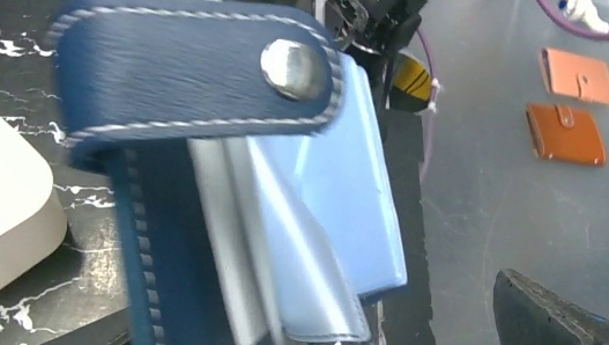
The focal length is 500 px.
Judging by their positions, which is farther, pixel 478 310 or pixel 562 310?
pixel 478 310

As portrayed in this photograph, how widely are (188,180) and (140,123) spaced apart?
0.059 ft

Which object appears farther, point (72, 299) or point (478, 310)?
point (478, 310)

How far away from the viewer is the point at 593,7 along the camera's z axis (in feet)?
2.508

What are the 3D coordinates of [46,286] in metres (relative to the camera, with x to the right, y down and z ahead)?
(-0.201, 0.090, 0.409)

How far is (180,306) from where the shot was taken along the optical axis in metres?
0.079

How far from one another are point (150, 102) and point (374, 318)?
41.6 cm

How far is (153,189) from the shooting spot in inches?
3.11

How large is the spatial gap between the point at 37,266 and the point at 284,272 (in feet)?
1.220

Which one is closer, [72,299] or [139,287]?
[139,287]

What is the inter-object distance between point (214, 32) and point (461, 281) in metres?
0.467

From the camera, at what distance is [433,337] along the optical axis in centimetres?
45.2

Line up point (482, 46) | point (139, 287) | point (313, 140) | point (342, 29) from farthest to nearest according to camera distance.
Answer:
point (482, 46), point (342, 29), point (313, 140), point (139, 287)

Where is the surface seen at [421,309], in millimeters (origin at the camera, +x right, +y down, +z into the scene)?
(113, 132, 464)

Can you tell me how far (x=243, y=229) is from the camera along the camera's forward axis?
0.095m

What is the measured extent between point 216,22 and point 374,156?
4.73 inches

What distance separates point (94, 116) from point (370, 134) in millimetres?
134

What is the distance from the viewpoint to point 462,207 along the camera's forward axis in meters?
0.536

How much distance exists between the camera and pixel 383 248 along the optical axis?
18.0 cm

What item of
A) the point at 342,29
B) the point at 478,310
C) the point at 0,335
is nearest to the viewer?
the point at 0,335

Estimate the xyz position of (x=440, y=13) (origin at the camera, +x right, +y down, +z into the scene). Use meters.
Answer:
(0.189, -0.218, 0.690)

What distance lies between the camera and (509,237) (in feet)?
1.738

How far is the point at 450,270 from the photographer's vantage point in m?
0.493
